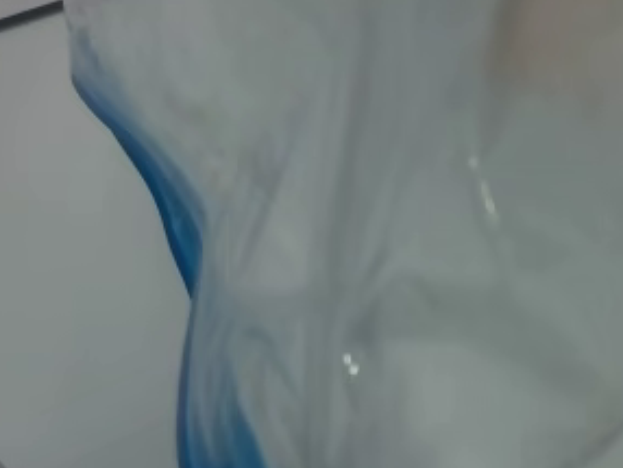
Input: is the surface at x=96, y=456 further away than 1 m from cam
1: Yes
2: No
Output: 2
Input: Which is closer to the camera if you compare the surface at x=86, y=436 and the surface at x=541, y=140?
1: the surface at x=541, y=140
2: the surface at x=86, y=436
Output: 1
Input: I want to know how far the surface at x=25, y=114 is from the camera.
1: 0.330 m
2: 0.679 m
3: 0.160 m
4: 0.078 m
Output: 2
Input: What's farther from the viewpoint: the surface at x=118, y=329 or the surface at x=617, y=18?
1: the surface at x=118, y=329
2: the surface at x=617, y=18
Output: 1
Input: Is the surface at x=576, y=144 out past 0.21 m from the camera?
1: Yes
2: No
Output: 1
